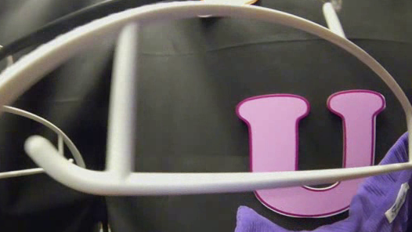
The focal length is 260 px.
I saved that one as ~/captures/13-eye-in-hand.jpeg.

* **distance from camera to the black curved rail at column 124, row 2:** 18.8 cm
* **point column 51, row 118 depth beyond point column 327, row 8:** 26.5 cm
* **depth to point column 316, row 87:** 47.9 cm
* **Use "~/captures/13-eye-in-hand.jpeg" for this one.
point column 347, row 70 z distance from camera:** 45.0 cm
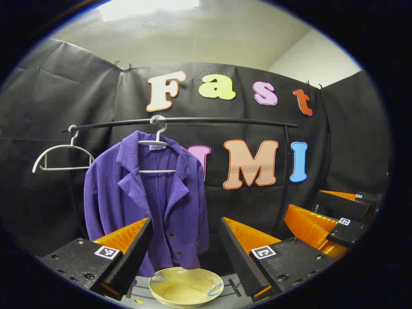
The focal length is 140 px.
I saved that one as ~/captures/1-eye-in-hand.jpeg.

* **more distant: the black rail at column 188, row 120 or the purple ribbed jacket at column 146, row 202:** the black rail
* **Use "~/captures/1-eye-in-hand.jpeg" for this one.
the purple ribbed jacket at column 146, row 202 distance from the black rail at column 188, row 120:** 27.5 cm
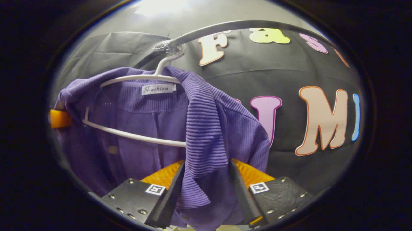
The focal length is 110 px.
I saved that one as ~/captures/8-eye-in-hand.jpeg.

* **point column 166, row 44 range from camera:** 12.7 cm
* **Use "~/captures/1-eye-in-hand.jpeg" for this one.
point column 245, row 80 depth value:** 74.9 cm
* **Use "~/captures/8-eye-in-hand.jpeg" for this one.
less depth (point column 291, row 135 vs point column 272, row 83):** point column 291, row 135
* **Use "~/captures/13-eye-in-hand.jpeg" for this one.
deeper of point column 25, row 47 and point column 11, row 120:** point column 11, row 120
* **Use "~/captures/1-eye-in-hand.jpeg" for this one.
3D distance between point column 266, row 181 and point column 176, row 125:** 61.0 cm
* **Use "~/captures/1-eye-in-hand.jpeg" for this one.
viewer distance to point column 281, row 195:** 70.9 cm
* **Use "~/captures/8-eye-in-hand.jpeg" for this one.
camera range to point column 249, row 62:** 39.4 cm
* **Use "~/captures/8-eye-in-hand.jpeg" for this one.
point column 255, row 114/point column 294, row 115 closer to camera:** point column 294, row 115
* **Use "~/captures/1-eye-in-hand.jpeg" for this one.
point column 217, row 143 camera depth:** 70.9 cm
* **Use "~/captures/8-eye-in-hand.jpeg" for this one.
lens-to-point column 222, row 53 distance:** 46.6 cm
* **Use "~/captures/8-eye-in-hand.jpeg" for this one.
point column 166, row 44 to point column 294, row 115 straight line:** 45.4 cm
